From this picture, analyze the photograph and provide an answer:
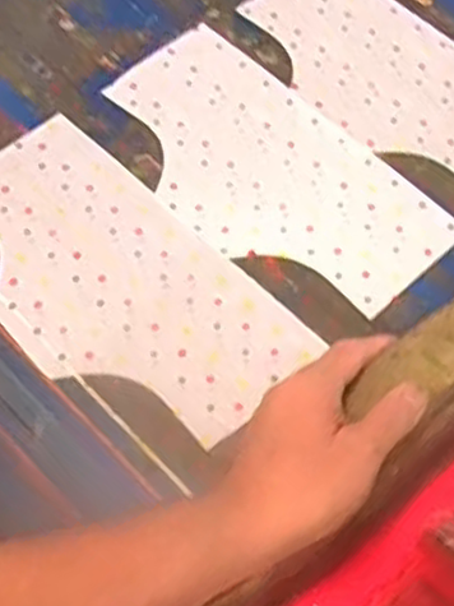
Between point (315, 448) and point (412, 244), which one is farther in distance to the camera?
point (412, 244)

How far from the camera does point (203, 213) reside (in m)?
0.678

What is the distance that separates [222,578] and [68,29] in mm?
556

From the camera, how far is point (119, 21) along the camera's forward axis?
805 millimetres

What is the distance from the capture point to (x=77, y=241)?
665 millimetres

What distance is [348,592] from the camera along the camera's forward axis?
49.8 cm

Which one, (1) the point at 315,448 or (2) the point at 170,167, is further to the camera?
(2) the point at 170,167

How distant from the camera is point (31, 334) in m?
0.620

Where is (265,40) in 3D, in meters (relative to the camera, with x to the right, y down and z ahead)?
(0.036, -0.230, 0.783)

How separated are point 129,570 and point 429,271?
35.7 cm

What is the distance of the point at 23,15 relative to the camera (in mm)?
819

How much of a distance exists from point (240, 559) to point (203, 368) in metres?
0.199

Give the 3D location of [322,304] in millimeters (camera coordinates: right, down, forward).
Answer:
(71, 2, 623)

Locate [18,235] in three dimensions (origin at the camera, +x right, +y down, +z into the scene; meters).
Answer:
(-0.159, -0.049, 0.670)

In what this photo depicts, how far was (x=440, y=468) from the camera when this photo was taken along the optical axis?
1.767ft

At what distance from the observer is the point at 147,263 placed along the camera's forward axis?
25.70 inches

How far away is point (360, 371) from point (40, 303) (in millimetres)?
256

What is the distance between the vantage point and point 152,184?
69.6 cm

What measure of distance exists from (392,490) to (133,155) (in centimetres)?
35.3

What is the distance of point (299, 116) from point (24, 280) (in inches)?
10.38
